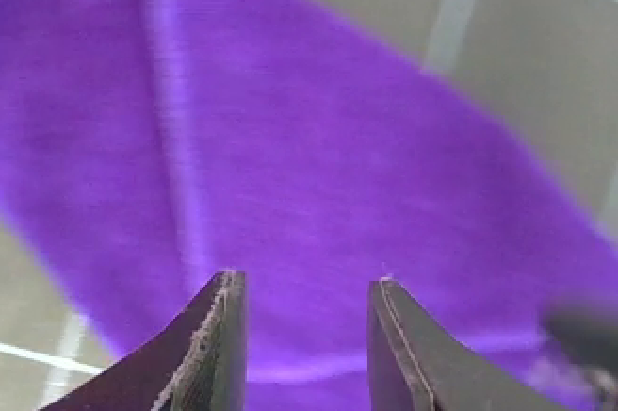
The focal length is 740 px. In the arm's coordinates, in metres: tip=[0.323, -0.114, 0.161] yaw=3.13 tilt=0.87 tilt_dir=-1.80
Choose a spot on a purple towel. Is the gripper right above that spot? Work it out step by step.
Purple towel: at (172, 121)
Where the gripper would land: (217, 243)
Error right in the picture ≈ -0.017 m
Error up in the picture ≈ 0.047 m
Picture right, in the arm's axes = (cos(yaw), sin(yaw)) = (cos(3.13), sin(3.13)) = (-1.000, 0.012)
Picture up, in the arm's axes = (-sin(yaw), cos(yaw)) = (-0.012, -1.000)
Move = error right × picture right + error up × picture up = -0.017 × (-1.000, 0.012) + 0.047 × (-0.012, -1.000) = (0.016, -0.047) m
Goal = tip + move = (0.323, -0.114) + (0.016, -0.047) = (0.339, -0.161) m
Length of the move = √(0.016² + (-0.047)²) = 0.050 m
Lined up (within 0.02 m)? 0.050 ≥ 0.02, so no
